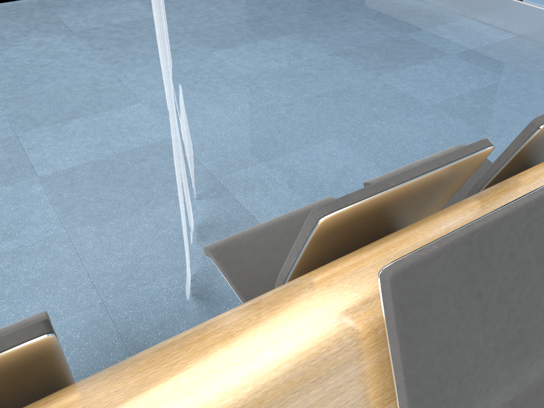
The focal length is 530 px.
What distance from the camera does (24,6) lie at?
15.7 ft

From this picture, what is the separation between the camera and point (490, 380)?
1.03m

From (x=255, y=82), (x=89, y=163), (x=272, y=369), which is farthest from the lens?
(x=255, y=82)

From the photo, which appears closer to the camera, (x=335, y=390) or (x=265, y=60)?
(x=335, y=390)

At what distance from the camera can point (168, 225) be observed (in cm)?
233

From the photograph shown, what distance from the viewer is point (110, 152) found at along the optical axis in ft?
9.21

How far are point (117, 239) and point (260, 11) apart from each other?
3.09 meters

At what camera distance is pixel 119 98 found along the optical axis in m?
3.31

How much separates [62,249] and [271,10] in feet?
10.6

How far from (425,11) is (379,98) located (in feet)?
6.05

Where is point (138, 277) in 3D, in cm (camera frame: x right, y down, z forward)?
(-52, 29, 207)

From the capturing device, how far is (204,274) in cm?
209

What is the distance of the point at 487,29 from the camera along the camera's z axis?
14.2 feet

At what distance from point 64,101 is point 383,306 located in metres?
2.93

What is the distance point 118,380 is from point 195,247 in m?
1.42

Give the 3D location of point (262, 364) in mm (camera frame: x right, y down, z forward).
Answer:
(-16, 258, 844)

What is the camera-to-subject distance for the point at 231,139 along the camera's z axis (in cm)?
292

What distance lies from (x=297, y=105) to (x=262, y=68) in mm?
600

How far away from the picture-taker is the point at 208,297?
1989 millimetres

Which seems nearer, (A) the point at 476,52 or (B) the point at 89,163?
(B) the point at 89,163

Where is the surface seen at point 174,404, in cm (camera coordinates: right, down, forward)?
(-15, 30, 78)

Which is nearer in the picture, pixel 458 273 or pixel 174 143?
pixel 458 273

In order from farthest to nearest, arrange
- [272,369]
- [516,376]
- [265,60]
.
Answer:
[265,60], [516,376], [272,369]
